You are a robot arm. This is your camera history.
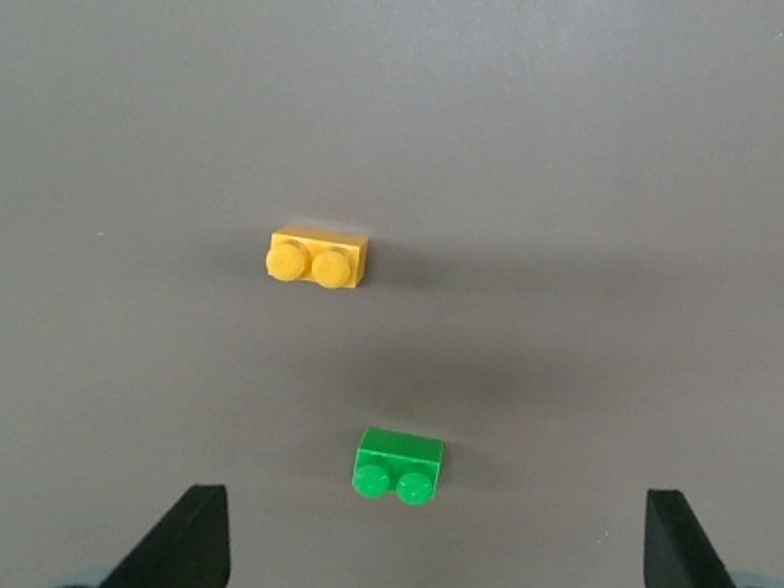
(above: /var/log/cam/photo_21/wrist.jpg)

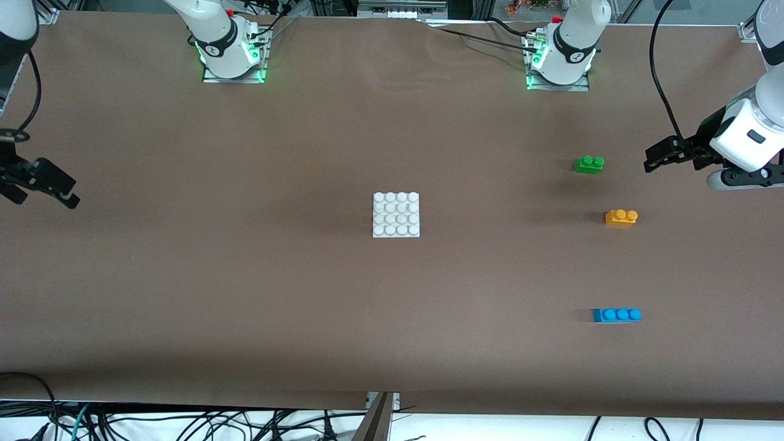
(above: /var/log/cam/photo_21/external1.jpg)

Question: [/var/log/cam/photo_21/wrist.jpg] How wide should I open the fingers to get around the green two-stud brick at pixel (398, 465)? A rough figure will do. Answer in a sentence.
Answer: I'd say 6 cm.

